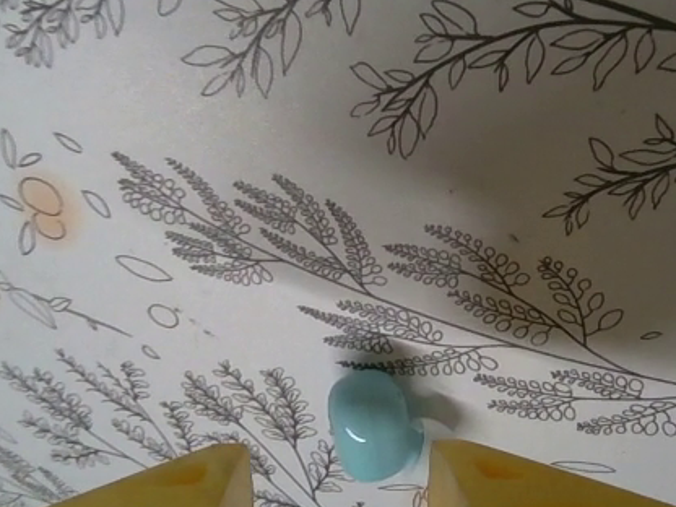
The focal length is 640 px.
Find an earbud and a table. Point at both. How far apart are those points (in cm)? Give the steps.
Earbud: pixel (374, 424), depth ≈ 11.0 cm
Table: pixel (298, 85), depth ≈ 9.3 cm
Offset across the image ≈ 5.7 cm
Depth offset = 11.0 - 9.3 = 1.7 cm
Distance = √(offset across the image² + depth offset²) = √(5.7² + 1.7²) = 5.9 cm
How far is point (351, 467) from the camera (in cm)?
11.6
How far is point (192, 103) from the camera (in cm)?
10.0
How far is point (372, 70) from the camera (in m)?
0.089
